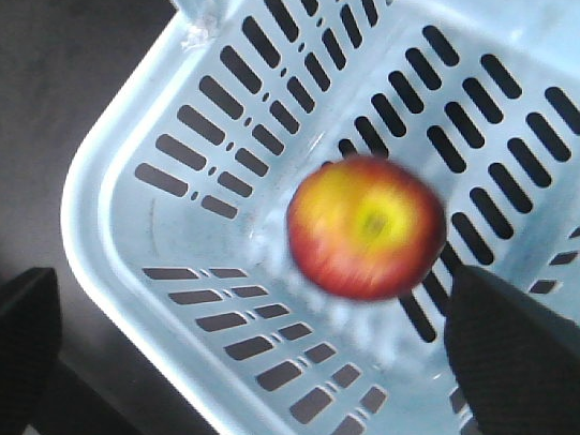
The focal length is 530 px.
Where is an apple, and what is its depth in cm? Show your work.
Pixel: (366, 223)
Edges: (298, 189), (429, 268)
Size in pixels = √((429 - 298)² + (268 - 189)²) = 153 px
Actual size ≈ 7.5 cm
Depth = focal length · actual size / size in pixels = 530 · 7.5 / 153 = 26.0 cm
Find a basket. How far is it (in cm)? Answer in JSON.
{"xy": [459, 78], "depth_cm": 32.5}
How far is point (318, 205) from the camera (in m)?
0.27
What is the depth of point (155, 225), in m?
0.27
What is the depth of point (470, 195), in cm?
31.2
